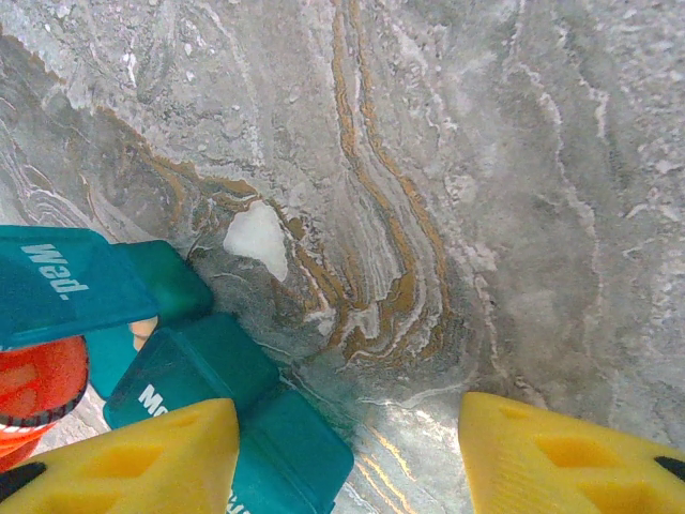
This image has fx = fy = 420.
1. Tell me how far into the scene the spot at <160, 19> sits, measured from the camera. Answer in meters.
0.113 meters.
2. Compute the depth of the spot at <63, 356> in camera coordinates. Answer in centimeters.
8.7 centimeters.
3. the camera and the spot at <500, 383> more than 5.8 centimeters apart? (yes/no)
Yes.
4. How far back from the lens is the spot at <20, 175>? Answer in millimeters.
150 millimeters.
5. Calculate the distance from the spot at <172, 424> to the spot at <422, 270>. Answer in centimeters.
5.9 centimeters.
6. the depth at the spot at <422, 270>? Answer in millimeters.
94 millimeters.
